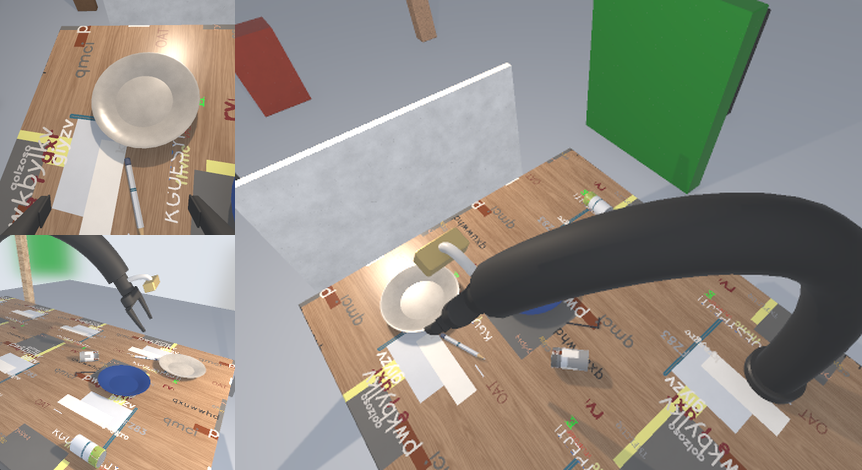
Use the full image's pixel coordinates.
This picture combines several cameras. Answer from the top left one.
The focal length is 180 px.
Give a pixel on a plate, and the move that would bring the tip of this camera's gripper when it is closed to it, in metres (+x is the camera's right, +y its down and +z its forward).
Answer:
(145, 100), offset (0.040, -0.075, 0.157)

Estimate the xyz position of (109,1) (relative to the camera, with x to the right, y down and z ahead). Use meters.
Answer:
(-0.024, -0.362, 0.576)

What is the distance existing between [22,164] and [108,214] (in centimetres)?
14.5

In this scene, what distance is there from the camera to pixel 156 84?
0.892ft

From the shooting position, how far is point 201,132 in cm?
23.8

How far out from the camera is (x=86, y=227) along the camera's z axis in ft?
0.735

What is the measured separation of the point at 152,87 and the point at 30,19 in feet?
5.983

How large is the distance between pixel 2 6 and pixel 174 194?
2324mm

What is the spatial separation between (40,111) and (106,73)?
0.124m

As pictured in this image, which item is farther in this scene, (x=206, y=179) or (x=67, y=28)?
(x=67, y=28)

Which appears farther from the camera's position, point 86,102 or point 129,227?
point 86,102

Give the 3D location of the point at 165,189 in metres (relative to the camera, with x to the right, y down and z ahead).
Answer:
(0.058, 0.086, 0.222)

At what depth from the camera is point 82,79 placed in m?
0.308

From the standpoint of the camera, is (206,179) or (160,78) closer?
(206,179)

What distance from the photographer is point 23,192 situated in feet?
0.841

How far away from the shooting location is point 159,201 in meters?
0.218

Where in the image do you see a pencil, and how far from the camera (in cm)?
(134, 196), 21.9 cm

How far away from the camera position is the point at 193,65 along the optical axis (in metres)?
0.276

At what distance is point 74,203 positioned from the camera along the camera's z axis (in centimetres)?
23.7
